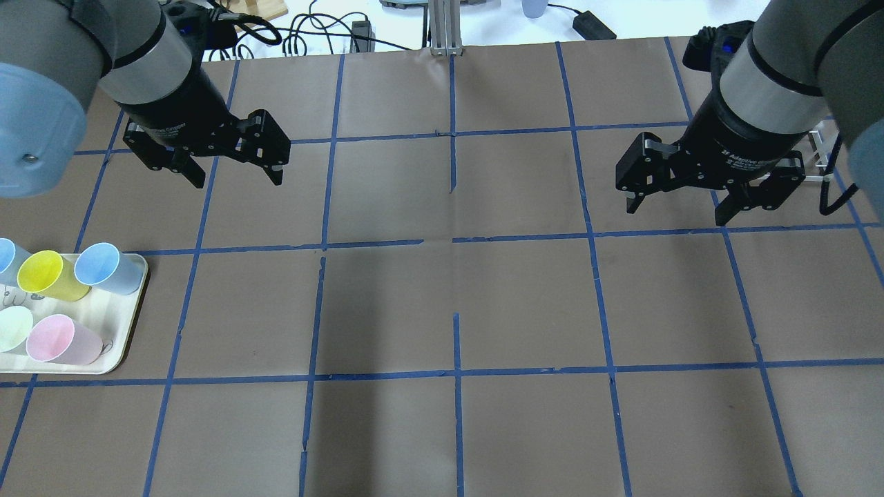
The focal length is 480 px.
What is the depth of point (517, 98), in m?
1.010
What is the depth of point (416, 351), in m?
0.803
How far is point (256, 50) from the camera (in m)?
1.213
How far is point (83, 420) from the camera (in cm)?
78.8
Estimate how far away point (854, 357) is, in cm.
76.6
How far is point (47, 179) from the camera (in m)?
0.269
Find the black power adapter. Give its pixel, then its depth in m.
(362, 39), 1.186 m
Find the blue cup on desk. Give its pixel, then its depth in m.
(532, 8), 1.188 m
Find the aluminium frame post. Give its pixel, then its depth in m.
(445, 15), 0.970 m
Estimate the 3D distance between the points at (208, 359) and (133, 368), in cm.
13.2
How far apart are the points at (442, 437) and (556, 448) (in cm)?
17.4
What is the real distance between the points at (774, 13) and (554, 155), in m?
0.650
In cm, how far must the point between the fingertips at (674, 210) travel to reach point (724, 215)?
4.6
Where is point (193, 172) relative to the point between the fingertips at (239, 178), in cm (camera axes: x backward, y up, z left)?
1.7, 0.5, 4.5
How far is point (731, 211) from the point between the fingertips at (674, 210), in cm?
5.3
